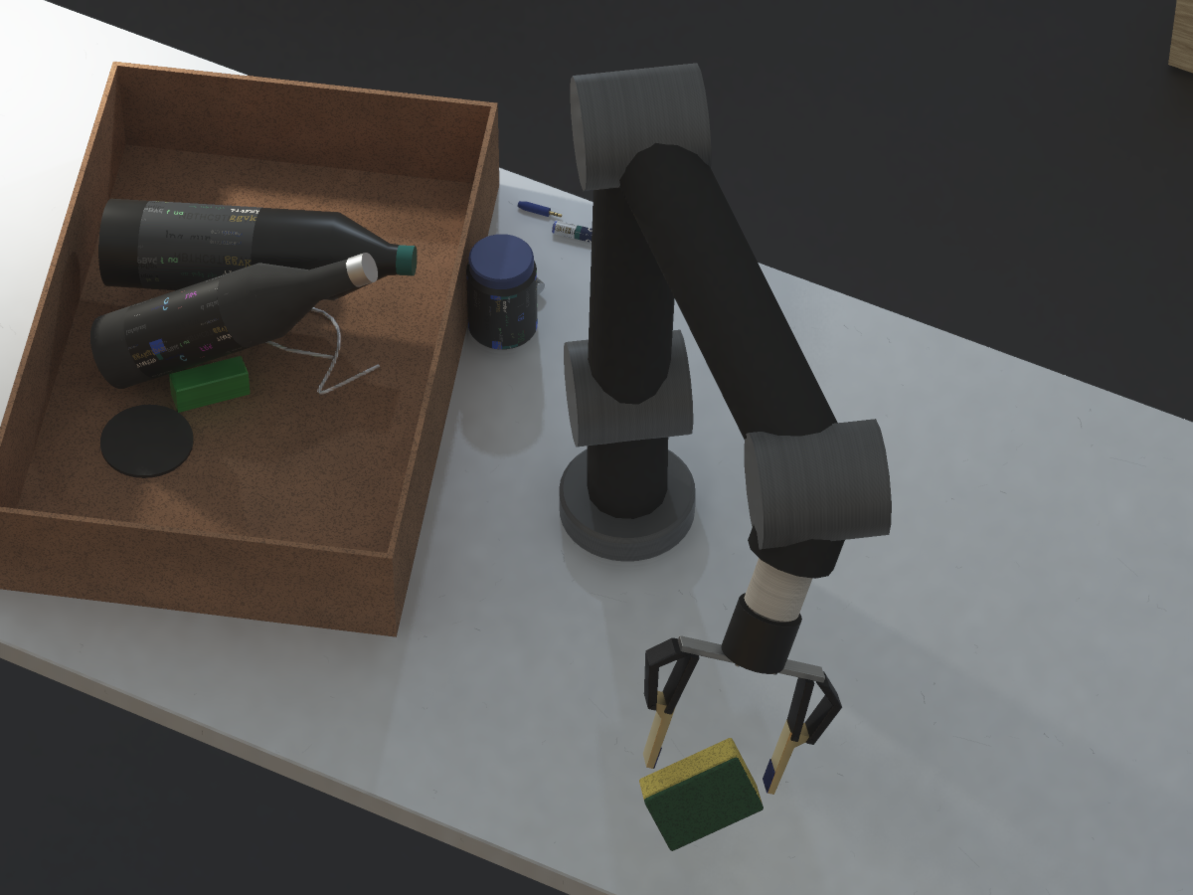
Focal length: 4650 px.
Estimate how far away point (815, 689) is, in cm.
440.0
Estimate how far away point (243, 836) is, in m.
5.031
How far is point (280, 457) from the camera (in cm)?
458.0
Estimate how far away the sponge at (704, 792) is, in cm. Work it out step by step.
Physical size ≈ 9.3 cm
Edges: (652, 817), (748, 772)
Size in the image = sqrt((748 - 652)^2 + (817 - 772)^2) = 106 px
Depth = focal length * physical size / size in the image = 4650 * 9.3 / 106 = 408.0 cm
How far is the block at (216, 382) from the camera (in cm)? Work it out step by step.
Physical size ≈ 7.9 cm
Edges: (171, 394), (248, 374)
Size in the image = sqrt((248 - 171)^2 + (394 - 374)^2) = 80 px
Depth = focal length * physical size / size in the image = 4650 * 7.9 / 80 = 459.2 cm
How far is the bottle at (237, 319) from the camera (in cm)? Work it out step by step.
Physical size ≈ 7.6 cm
Edges: (222, 275), (247, 348)
Size in the image = sqrt((247 - 222)^2 + (348 - 275)^2) = 77 px
Depth = focal length * physical size / size in the image = 4650 * 7.6 / 77 = 459.0 cm
